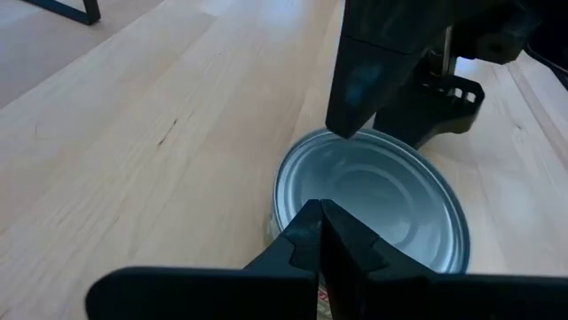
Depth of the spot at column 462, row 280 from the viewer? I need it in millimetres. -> about 35 mm
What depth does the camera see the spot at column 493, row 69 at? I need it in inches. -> about 13.6 in
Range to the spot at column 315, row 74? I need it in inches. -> about 9.1 in
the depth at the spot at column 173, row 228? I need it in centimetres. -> about 12.6 cm
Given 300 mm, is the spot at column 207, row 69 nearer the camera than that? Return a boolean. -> true
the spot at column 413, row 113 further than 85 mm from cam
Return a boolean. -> true
